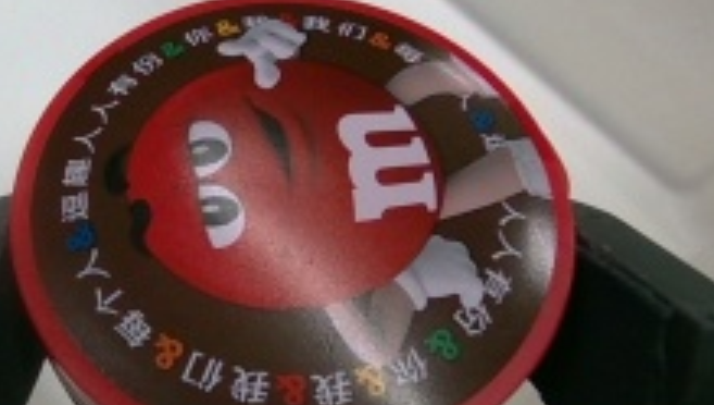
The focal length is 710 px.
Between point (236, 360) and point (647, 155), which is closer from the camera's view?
point (236, 360)

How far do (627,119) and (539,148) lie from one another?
0.470 ft

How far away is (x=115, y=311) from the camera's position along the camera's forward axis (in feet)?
0.233

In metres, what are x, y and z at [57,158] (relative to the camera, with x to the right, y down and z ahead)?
(-0.035, -0.005, 0.080)

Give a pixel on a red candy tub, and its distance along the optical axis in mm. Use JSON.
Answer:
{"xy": [288, 233], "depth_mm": 79}

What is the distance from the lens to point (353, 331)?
74mm

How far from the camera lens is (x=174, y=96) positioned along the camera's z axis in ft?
0.285

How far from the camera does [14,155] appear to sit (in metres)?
0.192

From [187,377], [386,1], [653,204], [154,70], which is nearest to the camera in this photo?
[187,377]

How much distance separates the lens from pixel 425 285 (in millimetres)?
78

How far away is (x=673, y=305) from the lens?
0.078m

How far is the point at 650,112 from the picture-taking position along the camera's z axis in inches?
8.56

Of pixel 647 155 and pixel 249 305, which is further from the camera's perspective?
pixel 647 155

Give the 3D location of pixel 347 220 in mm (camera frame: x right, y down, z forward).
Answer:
(-1, 2, 81)

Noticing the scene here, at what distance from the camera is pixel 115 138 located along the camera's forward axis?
0.082 m

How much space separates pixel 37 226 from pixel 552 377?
0.066 m

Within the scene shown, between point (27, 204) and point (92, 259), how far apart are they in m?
0.011
